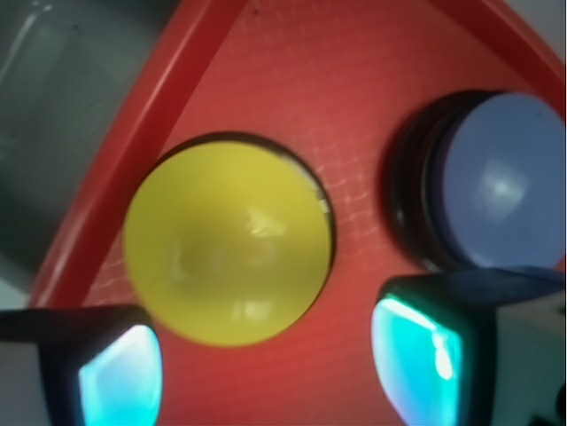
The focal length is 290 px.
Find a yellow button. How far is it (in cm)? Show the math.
Location: (229, 241)
Opposite edges: (185, 150), (269, 337)
Span in pixels = √((269 − 185)² + (337 − 150)²) = 205 px
True span ≈ 7.1 cm
Depth = focal length × true span ÷ span in pixels = 290 × 7.1 ÷ 205 = 10.0 cm
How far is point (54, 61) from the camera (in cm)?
12.6
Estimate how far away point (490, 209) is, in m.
0.101
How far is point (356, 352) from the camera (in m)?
0.141
